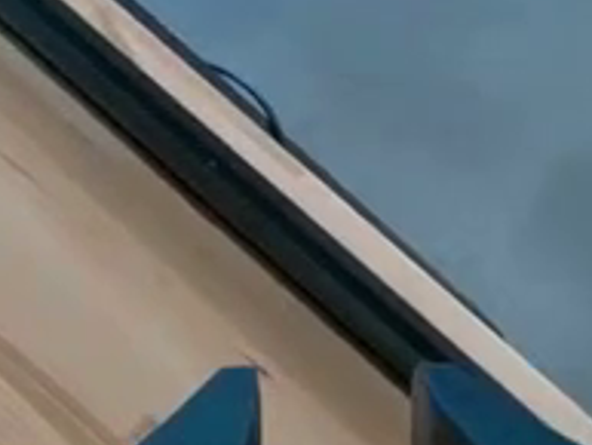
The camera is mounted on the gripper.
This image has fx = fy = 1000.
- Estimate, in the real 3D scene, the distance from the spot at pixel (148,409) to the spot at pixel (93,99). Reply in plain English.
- From the spot at pixel (148,409) to the spot at pixel (93,99) it is 12 centimetres.
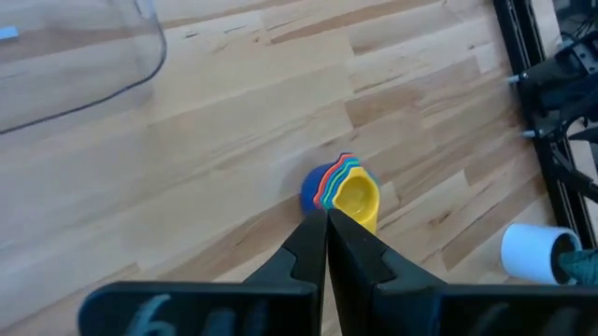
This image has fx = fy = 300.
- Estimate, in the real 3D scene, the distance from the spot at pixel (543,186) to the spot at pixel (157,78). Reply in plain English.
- From the spot at pixel (543,186) to the spot at pixel (157,78) it is 70 centimetres.
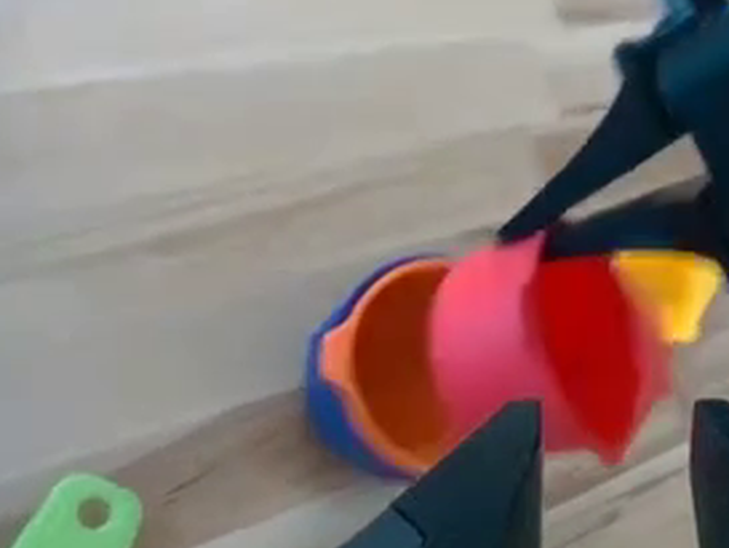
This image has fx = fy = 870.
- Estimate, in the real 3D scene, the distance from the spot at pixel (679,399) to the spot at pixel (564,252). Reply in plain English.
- From the spot at pixel (679,399) to the spot at pixel (564,252) it is 20 centimetres.
